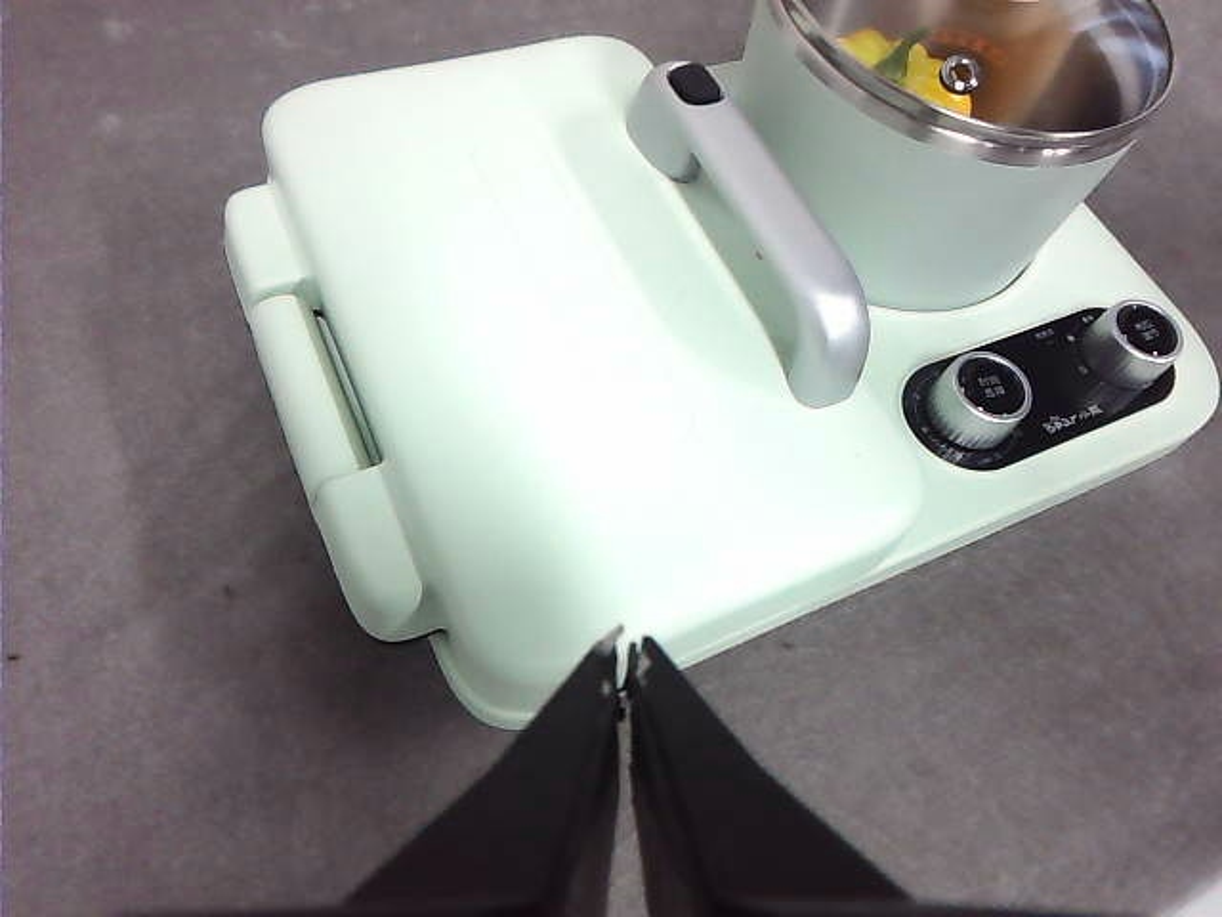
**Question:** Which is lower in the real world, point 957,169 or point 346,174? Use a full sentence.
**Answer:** The one that's lower is point 346,174.

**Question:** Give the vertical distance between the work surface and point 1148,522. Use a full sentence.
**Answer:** Point 1148,522 is 0.0 cm above the work surface.

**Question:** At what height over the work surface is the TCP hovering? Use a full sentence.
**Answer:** The tool tip's height over the work surface is 20.9 cm.

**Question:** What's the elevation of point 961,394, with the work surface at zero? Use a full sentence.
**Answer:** Point 961,394 is 7.4 cm above the work surface.

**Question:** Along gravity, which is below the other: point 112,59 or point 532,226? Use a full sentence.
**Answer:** Of point 112,59 and point 532,226, point 112,59 is lower.

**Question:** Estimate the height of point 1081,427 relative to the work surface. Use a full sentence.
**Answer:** Relative to the work surface, the height of point 1081,427 is 5.7 cm.

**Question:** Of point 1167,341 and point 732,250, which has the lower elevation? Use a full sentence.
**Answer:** The one that's lower is point 1167,341.

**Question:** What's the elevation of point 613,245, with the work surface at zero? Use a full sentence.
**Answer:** Relative to the work surface, the height of point 613,245 is 9.2 cm.

